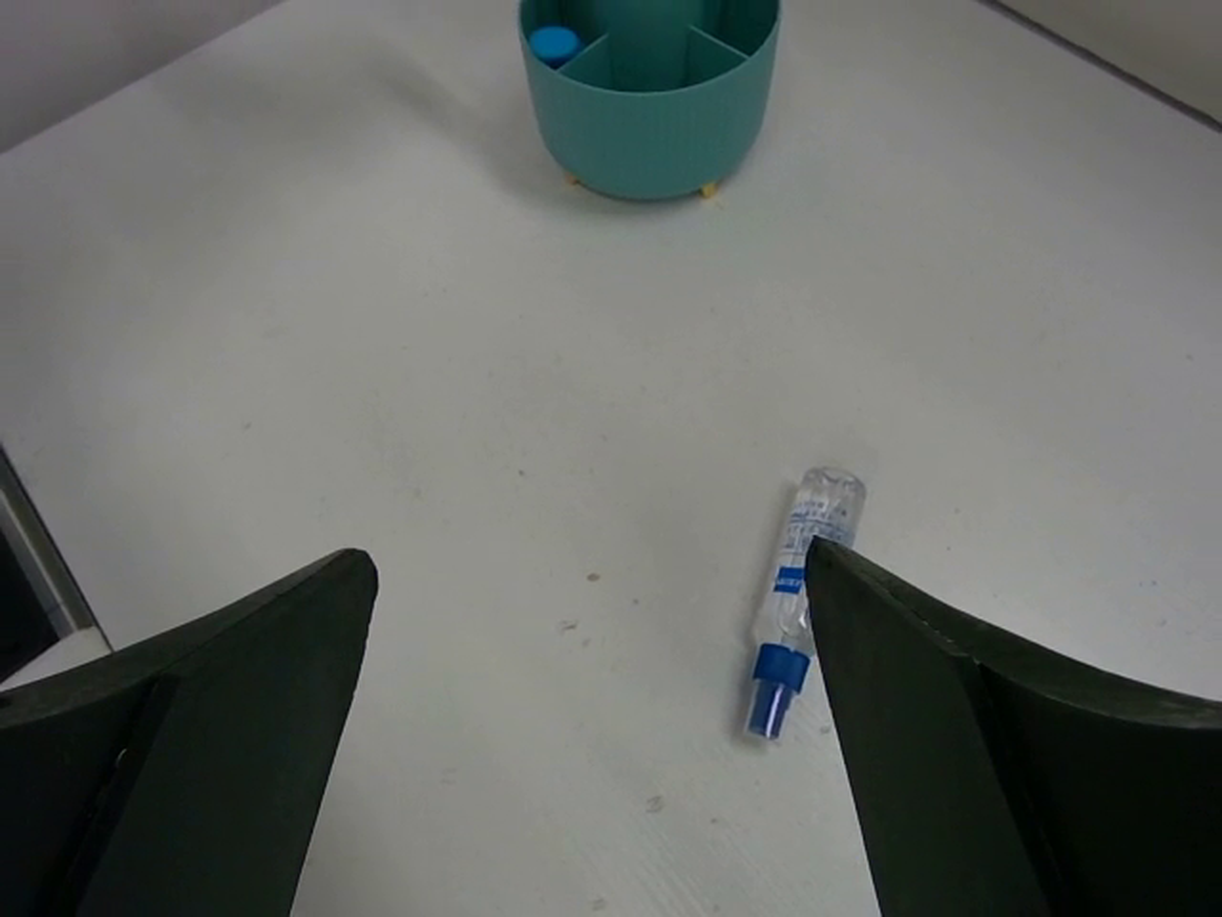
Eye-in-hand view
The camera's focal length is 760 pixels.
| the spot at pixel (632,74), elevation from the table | 3 in |
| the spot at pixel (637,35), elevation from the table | 4 in |
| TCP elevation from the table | 9 in |
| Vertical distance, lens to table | 14 in |
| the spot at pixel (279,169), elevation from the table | 0 in |
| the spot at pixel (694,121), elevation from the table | 3 in |
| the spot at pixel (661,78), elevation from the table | 3 in |
